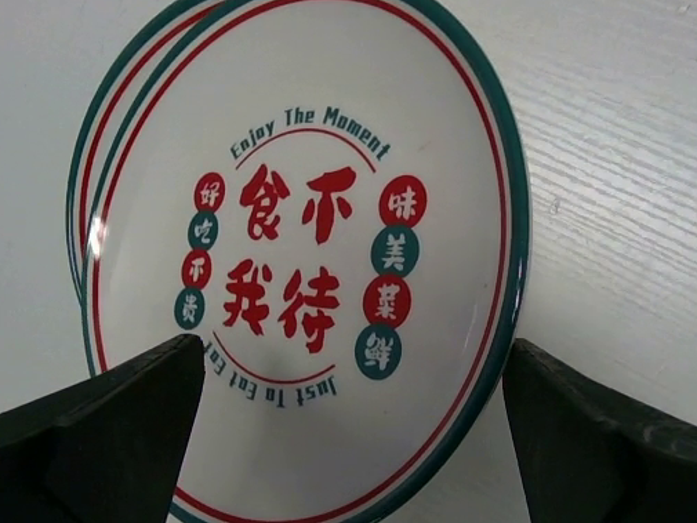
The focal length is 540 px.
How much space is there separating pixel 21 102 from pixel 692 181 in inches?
12.59

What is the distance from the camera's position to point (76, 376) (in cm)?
28.7

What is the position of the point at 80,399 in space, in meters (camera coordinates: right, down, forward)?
(-0.048, 0.025, 0.097)

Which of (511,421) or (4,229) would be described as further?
(4,229)

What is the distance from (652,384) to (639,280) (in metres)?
0.040

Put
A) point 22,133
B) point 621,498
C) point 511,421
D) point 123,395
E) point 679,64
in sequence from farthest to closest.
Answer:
1. point 22,133
2. point 679,64
3. point 511,421
4. point 123,395
5. point 621,498

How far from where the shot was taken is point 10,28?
29.6cm

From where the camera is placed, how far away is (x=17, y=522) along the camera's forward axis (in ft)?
0.239

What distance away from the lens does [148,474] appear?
4.49 inches

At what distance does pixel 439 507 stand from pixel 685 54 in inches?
7.92

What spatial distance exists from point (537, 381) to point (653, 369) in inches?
4.51

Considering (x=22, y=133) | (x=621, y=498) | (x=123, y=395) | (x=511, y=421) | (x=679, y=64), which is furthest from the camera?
(x=22, y=133)

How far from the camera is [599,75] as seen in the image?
0.672 feet

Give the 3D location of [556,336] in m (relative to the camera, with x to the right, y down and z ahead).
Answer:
(0.082, 0.029, 0.210)

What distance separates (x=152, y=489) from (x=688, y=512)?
0.102m

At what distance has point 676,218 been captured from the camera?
196mm

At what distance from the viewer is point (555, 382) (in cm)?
10.3

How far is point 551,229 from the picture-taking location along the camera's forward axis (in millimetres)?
210

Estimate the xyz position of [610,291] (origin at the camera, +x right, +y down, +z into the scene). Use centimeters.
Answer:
(10.1, 1.2, 20.4)

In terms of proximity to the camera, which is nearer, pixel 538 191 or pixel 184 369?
pixel 184 369

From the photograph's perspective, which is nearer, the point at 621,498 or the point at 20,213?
the point at 621,498

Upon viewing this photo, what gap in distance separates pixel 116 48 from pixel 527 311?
0.231 meters

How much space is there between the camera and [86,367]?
285 millimetres
